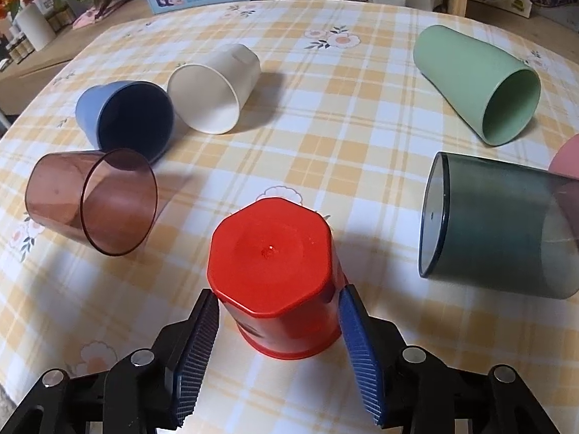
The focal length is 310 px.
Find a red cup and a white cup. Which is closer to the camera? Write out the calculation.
Red cup: pixel (274, 269), depth ≈ 10.9 cm
White cup: pixel (209, 89), depth ≈ 22.6 cm
Comparison: 10.9 < 22.6
Closer to the camera: red cup
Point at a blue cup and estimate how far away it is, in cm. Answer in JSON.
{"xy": [119, 115], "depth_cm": 21.6}
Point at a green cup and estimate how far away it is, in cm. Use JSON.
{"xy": [491, 89], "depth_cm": 15.5}
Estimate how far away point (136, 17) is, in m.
0.61
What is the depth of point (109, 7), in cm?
70.9
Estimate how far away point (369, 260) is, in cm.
17.4
